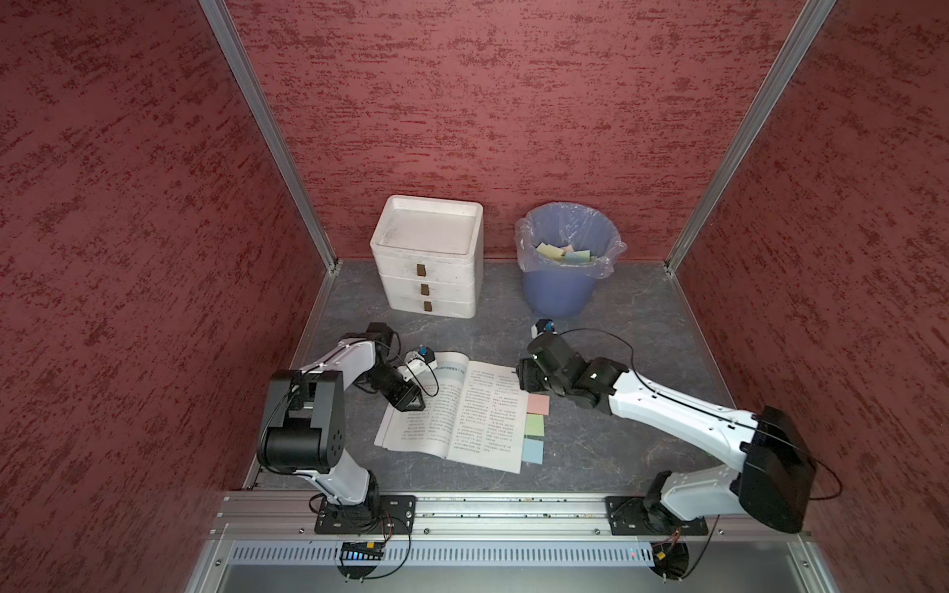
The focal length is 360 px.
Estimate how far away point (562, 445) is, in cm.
85.2
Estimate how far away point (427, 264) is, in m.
0.920
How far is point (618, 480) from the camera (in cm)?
80.4
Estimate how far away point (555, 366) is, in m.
0.627
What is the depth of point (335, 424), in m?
0.482
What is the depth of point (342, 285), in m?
1.162
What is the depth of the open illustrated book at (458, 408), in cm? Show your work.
Actual size ≈ 25.4 cm
Edges: (447, 459), (468, 358)
Apparent size = √((468 − 447)² + (459 − 358)²) = 103 px
Distance = focal length × actual size / apparent size = 360 × 25.4 / 103 = 88.8 cm
